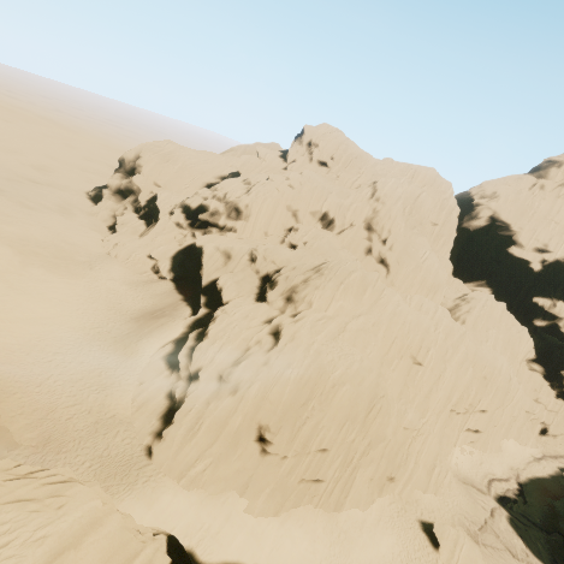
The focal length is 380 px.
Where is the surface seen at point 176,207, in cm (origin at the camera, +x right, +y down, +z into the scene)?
(-1615, -1117, 5902)

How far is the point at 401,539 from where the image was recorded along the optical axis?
2944 centimetres

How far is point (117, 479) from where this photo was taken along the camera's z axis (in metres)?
22.5

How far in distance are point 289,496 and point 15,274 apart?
3190 cm

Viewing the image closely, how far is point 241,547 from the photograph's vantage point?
22817 millimetres

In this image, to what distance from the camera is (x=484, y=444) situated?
45.1 meters

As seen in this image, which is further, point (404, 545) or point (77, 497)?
point (404, 545)

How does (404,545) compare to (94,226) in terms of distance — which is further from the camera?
(94,226)

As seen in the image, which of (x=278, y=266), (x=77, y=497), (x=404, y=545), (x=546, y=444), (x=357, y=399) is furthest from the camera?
(x=546, y=444)

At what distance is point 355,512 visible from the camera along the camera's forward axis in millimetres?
28979

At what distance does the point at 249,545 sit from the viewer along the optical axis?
23.1 meters

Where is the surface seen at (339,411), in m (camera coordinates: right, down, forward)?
(4.05, 9.22, 26.70)

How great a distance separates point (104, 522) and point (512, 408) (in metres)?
49.9

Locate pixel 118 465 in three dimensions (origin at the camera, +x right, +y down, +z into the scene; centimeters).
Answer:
(-1039, 1169, 2337)

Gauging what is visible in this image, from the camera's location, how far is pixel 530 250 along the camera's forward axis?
198ft

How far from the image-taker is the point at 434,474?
119 feet

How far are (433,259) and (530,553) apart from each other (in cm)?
3320

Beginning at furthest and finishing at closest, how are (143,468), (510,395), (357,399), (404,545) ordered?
(510,395) > (404,545) > (357,399) > (143,468)

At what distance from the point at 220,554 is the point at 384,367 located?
66.3 feet

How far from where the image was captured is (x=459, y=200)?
7039 centimetres

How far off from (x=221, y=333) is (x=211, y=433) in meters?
8.62

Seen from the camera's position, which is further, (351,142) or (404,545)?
(351,142)

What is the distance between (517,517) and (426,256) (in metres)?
30.6
